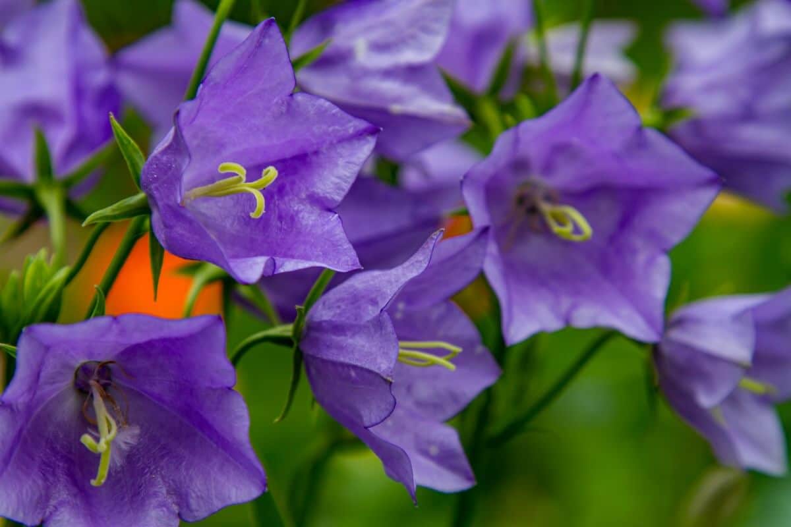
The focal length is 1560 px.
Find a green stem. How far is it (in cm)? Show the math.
Pixel: (550, 392)
Edge pixels: (490, 444), (613, 331)
Size in the image = √((613 - 490)² + (444 - 331)²) = 167 px
Real size ≈ 2.9 cm
Distance from the camera = focal length · real size / size in the image = 1560 · 2.9 / 167 = 27.1 cm
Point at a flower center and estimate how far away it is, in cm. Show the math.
Pixel: (103, 415)
Edge pixels: (93, 361), (104, 481)
Size in the image = √((104 - 93)² + (481 - 361)²) = 121 px
Real size ≈ 1.8 cm
Distance from the camera = focal length · real size / size in the image = 1560 · 1.8 / 121 = 23.2 cm
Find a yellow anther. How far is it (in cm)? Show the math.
Pixel: (236, 186)
Edge pixels: (186, 192), (273, 180)
Size in the image = √((273 - 186)² + (192 - 180)²) = 88 px
Real size ≈ 1.3 cm
Distance from the camera = focal length · real size / size in the image = 1560 · 1.3 / 88 = 23.0 cm
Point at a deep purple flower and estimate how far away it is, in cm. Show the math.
Pixel: (585, 217)
Edge pixels: (552, 329), (618, 91)
Size in the image = √((618 - 552)² + (329 - 91)²) = 247 px
Real size ≈ 4.2 cm
Distance from the camera = focal length · real size / size in the image = 1560 · 4.2 / 247 = 26.5 cm
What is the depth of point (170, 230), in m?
0.21
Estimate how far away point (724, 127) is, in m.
0.30
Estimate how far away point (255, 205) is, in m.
0.24
